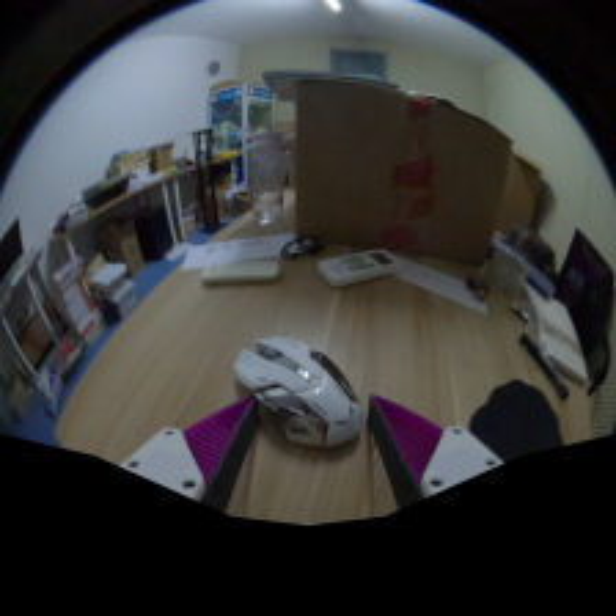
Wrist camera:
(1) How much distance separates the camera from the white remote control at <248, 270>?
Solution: 13.7 inches
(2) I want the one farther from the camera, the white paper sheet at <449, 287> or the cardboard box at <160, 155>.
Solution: The cardboard box
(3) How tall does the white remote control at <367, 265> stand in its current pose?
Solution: 0.8 inches
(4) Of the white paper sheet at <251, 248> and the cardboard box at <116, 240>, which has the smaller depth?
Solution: The white paper sheet
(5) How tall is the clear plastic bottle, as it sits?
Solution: 7.8 inches
